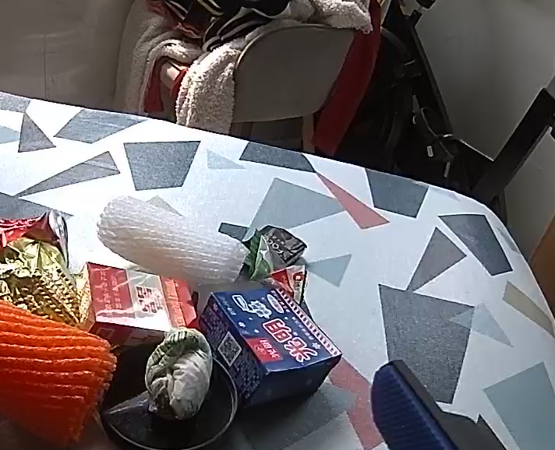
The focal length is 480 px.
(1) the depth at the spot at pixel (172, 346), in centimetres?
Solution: 29.8 centimetres
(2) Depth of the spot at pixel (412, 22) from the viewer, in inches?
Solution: 49.3 inches
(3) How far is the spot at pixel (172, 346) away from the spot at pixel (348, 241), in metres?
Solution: 0.305 metres
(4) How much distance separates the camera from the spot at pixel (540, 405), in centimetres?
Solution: 40.3 centimetres
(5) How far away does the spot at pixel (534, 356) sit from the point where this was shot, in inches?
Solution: 18.1 inches
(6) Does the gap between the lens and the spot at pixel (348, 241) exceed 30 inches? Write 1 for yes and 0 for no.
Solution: 0
